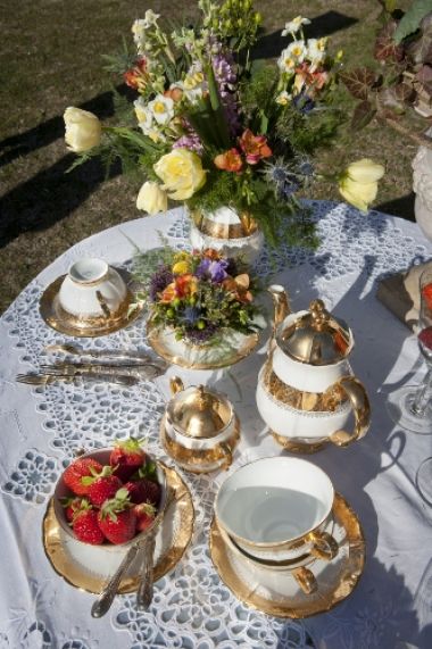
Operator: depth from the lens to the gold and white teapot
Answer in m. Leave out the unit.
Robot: 0.975
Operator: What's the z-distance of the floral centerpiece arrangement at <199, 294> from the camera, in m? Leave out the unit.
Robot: 1.048
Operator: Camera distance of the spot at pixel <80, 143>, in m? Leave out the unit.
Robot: 1.079
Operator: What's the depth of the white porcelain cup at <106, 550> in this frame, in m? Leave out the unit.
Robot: 0.891
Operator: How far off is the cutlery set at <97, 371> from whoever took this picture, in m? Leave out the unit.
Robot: 1.107
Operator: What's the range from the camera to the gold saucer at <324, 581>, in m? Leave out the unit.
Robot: 0.910
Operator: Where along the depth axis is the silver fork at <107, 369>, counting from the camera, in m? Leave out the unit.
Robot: 1.112
